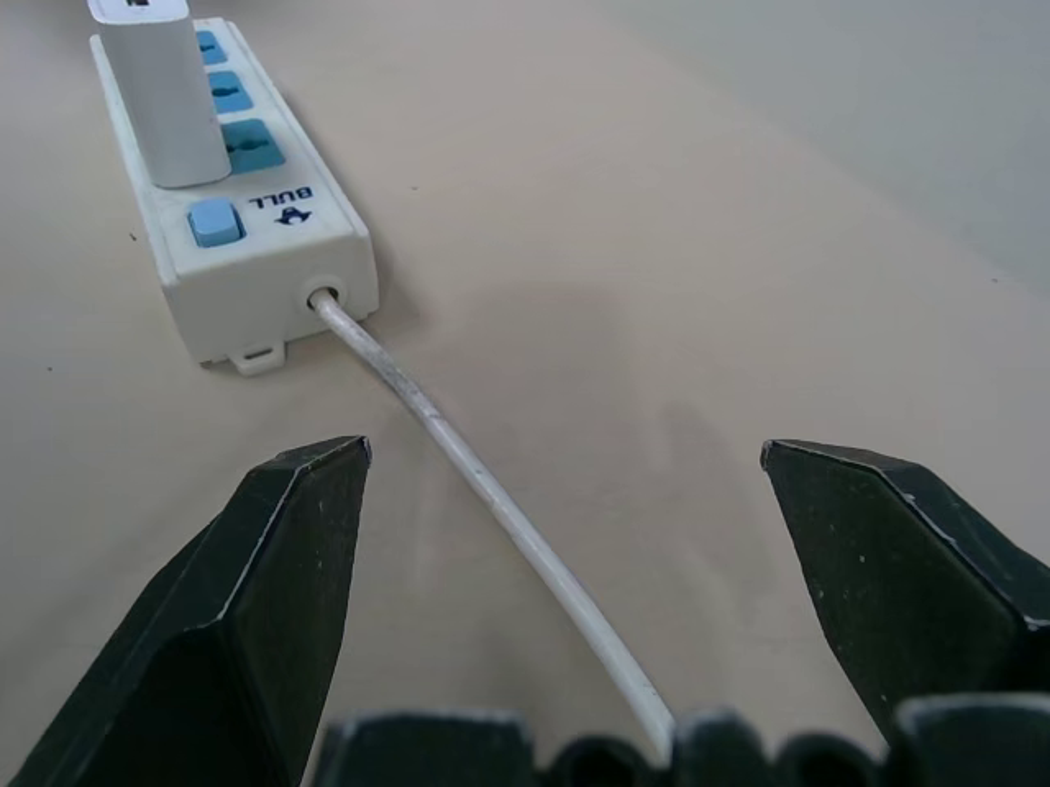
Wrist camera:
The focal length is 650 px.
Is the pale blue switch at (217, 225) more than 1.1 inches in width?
no
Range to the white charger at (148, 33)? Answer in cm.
roughly 16 centimetres
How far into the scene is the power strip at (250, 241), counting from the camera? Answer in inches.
roughly 7 inches
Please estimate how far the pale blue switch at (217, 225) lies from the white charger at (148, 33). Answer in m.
roughly 0.05 metres
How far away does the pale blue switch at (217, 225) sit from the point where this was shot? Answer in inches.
roughly 7 inches
